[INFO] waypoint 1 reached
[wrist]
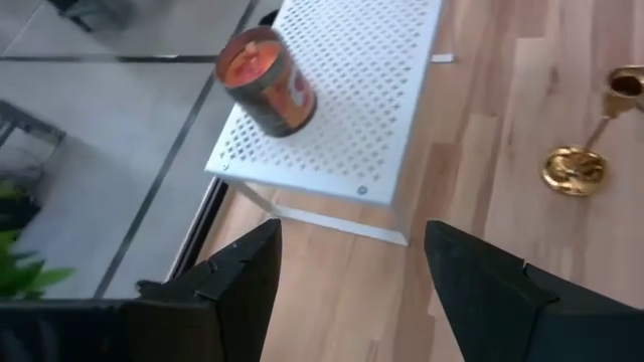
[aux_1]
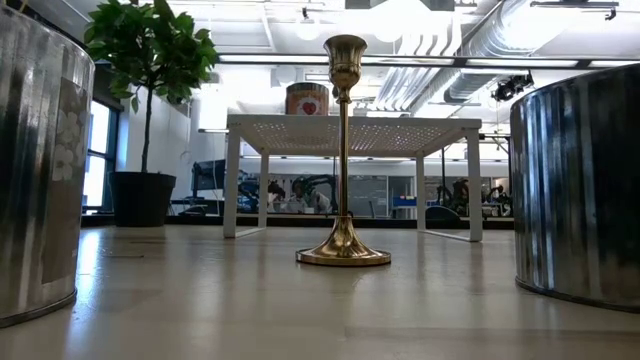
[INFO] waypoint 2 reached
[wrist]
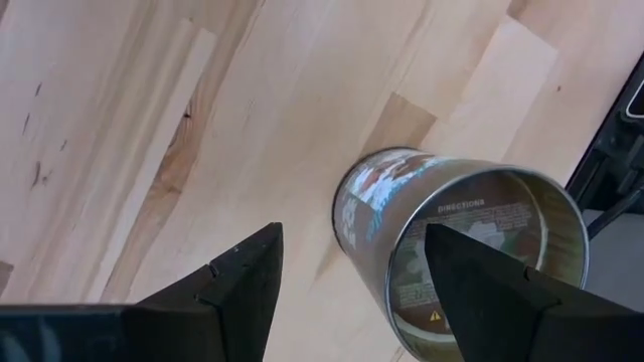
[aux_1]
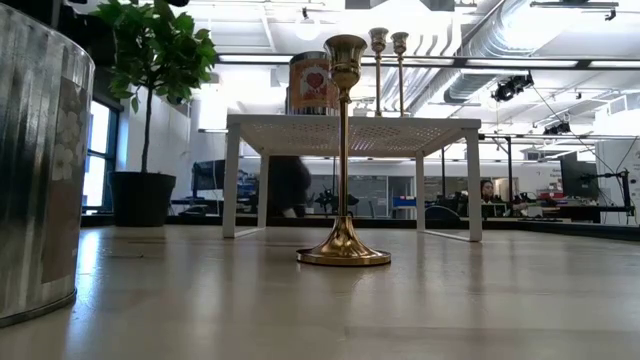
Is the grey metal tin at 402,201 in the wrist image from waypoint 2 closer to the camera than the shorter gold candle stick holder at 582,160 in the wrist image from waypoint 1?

yes

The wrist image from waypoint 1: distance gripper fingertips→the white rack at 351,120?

25 centimeters

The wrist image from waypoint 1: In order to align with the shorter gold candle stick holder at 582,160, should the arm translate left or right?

right

